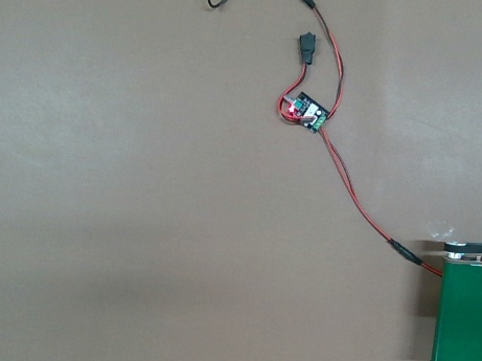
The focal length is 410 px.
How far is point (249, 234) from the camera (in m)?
0.593
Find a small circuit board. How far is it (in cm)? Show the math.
Pixel: (315, 115)
Opposite edges: (294, 101), (322, 123)
Span in pixels = √((322 - 294)² + (123 - 101)²) = 36 px
True span ≈ 4.8 cm
Distance from the camera = focal length · true span / span in pixels = 410 · 4.8 / 36 = 54.7 cm
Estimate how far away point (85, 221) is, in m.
0.585
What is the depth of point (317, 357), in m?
0.627
